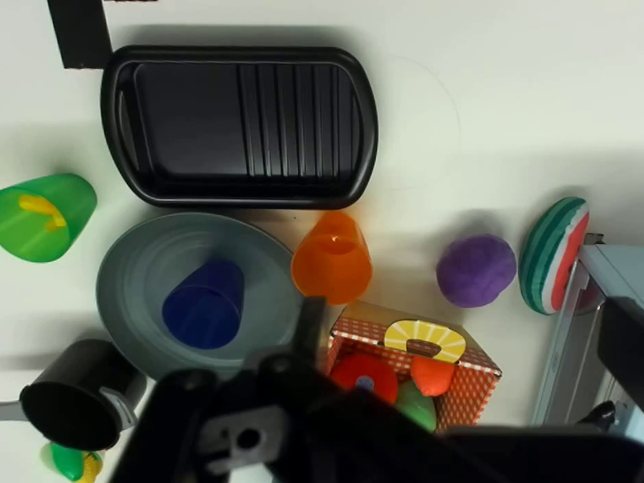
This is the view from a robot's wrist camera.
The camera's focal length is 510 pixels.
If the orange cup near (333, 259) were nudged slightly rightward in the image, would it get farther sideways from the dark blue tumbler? yes
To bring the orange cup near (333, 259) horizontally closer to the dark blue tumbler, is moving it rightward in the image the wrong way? yes
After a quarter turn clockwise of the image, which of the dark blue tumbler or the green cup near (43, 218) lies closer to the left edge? the dark blue tumbler
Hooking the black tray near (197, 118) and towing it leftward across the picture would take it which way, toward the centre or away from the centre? away from the centre
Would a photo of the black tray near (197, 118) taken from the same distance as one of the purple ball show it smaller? no
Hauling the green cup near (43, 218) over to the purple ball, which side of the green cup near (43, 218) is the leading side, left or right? right
